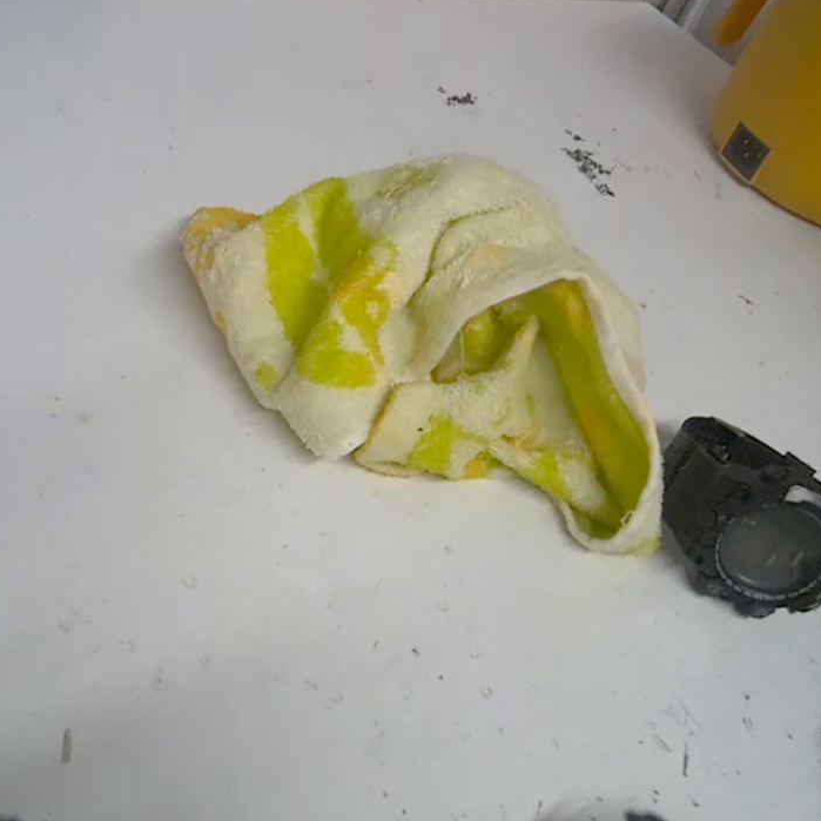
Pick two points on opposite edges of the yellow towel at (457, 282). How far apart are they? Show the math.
True size: about 12.5 cm
Edges: (392, 472), (497, 166)
Size in the image = sqrt((497 - 392)^2 + (472 - 166)^2) = 324 px
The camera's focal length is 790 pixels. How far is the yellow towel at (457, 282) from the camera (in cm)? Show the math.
Distance from the camera = focal length * true size / size in the image = 790 * 12.5 / 324 = 30.5 cm
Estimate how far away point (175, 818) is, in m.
0.20
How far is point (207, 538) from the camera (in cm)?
26.1
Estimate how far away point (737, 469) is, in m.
0.28
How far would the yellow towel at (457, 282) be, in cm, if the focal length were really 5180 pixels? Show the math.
Distance from the camera = focal length * true size / size in the image = 5180 * 12.5 / 324 = 199.8 cm
